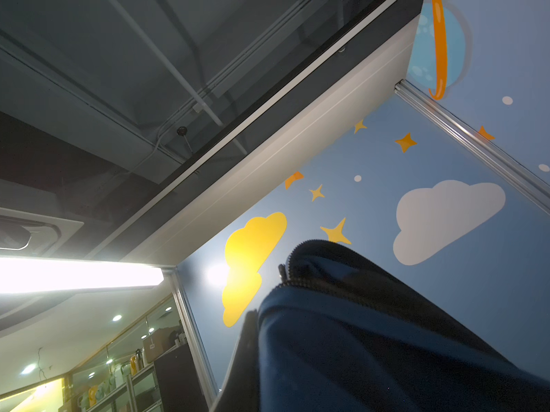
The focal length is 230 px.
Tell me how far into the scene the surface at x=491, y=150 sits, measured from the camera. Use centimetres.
67 centimetres or so.
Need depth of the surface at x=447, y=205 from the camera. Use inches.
The depth is 27 inches.
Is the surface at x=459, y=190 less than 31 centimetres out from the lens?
no
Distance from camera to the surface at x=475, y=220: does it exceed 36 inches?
no
